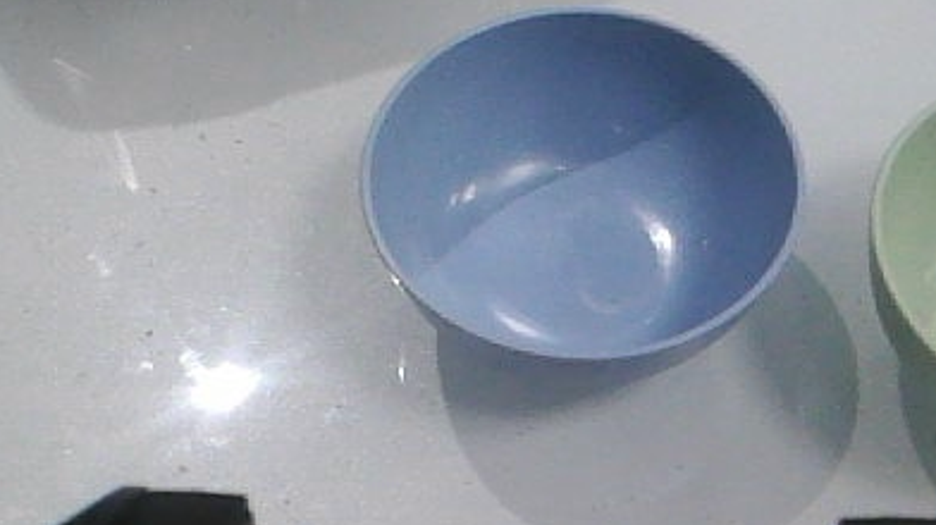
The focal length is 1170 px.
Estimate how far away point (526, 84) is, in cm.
40.3
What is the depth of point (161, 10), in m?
0.47
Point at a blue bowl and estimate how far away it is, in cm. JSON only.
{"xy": [583, 175], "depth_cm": 41.8}
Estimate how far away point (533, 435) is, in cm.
37.0
